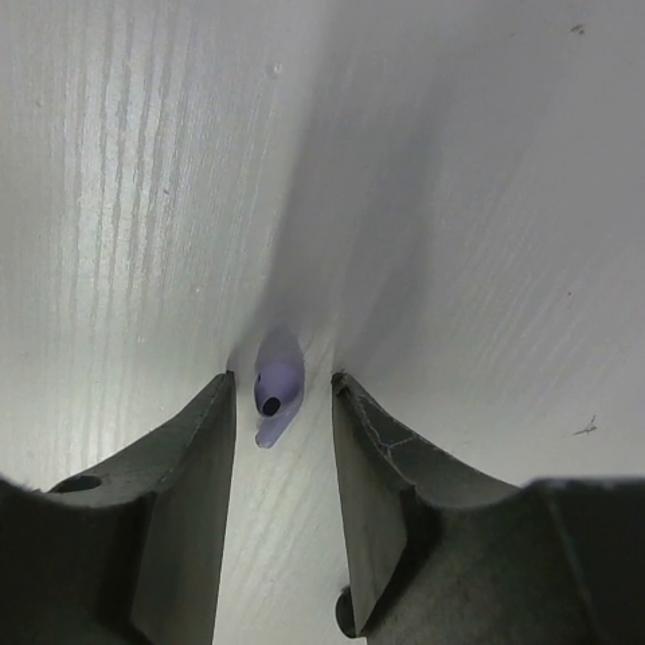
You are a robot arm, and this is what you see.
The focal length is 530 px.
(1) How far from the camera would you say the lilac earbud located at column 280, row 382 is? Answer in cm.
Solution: 14.8cm
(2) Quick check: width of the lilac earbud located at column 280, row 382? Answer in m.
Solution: 0.014m
